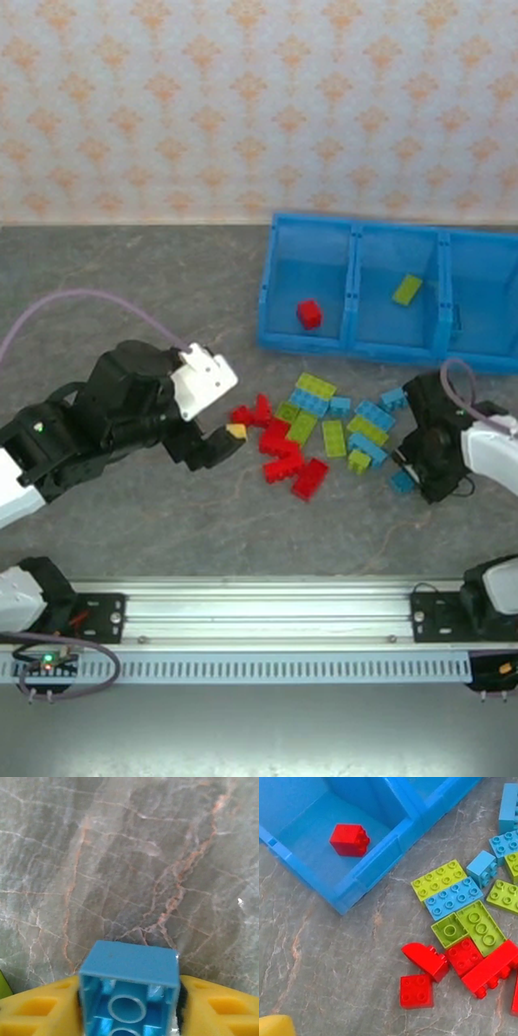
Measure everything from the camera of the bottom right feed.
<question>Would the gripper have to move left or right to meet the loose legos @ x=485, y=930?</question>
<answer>right</answer>
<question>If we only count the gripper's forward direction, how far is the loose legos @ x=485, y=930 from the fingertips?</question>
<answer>around 9.4 in</answer>
